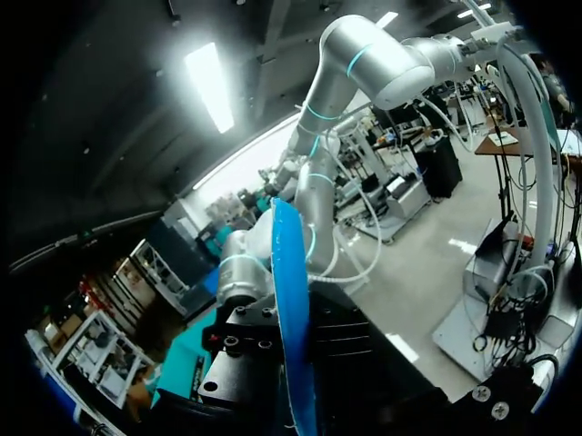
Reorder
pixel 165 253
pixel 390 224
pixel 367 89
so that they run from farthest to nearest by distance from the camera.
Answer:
pixel 390 224, pixel 165 253, pixel 367 89

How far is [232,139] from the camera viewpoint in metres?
4.530

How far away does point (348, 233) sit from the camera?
2.342 m

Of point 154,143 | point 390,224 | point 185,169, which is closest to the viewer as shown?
point 390,224

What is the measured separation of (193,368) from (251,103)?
442.1 cm

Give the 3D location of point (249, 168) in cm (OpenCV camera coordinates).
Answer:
(-128.4, -150.8, 500.6)

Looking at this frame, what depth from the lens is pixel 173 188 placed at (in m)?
4.534

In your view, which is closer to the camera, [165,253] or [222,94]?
[165,253]

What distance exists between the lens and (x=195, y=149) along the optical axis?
390.4 cm

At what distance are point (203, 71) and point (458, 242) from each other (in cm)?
283.8

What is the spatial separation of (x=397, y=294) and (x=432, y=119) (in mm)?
3297

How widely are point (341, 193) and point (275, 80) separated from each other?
272.4cm

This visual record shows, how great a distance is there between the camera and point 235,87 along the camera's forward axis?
263.3cm

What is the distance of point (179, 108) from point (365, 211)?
3.214 m

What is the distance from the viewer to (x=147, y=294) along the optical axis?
9.199ft

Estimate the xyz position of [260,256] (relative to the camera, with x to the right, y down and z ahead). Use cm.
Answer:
(-6.9, 6.3, 36.1)

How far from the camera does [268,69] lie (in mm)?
2396

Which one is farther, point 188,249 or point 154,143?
point 154,143

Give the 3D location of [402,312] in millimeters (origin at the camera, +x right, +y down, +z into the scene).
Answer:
(690, 577, 1023)

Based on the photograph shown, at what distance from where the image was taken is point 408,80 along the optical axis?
0.184 m

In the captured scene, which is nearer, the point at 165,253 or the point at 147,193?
the point at 165,253

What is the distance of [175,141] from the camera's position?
9.989 ft

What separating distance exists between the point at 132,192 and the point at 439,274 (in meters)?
5.277
